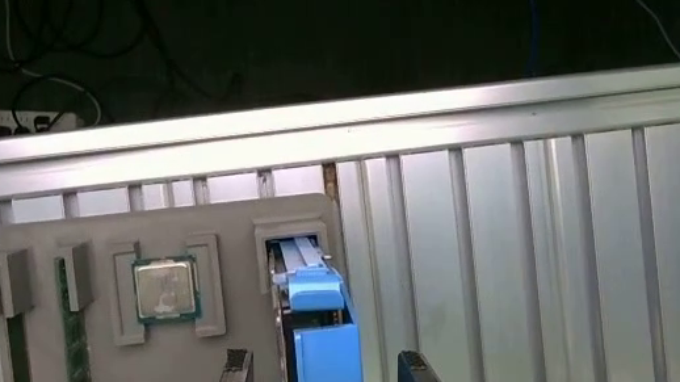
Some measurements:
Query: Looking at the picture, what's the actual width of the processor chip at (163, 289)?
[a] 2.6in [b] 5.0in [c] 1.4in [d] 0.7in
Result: c
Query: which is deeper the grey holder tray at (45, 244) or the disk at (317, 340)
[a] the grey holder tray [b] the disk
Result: a
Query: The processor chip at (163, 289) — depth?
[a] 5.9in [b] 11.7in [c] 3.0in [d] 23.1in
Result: b
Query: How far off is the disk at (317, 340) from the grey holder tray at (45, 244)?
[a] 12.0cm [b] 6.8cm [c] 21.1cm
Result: c
